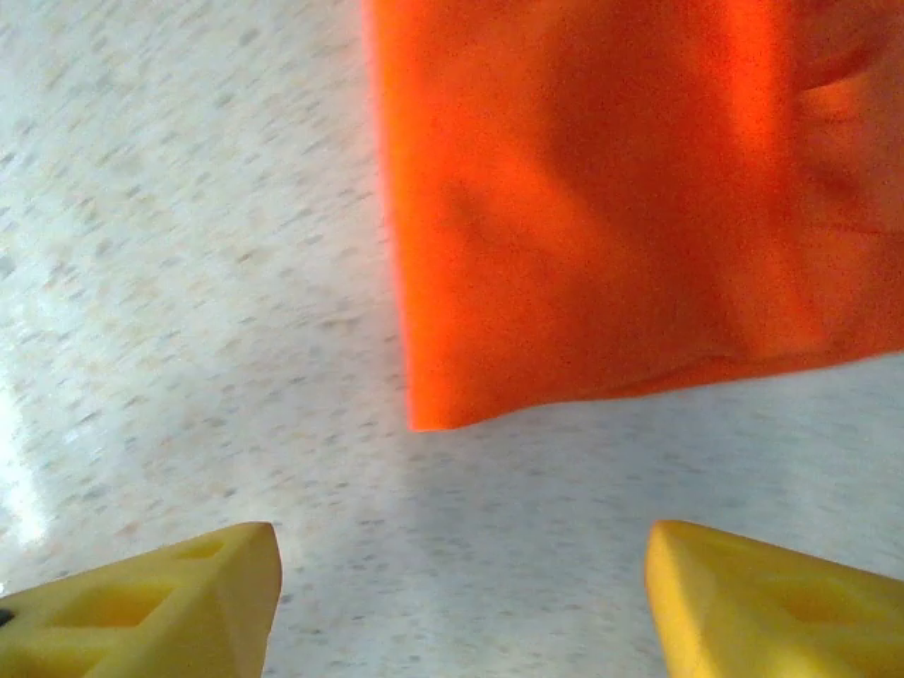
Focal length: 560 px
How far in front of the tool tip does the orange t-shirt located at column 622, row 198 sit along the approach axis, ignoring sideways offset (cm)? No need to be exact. 15 centimetres from the fingertips.
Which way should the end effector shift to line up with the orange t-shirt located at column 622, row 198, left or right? The orange t-shirt located at column 622, row 198? right.
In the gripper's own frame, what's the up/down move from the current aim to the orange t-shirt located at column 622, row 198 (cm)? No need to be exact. Should be 3 centimetres up.
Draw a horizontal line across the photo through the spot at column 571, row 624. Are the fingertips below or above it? The fingertips appear above the spot at column 571, row 624 in the photo.
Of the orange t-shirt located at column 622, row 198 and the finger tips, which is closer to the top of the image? The orange t-shirt located at column 622, row 198 is closer to the top edge than the finger tips.
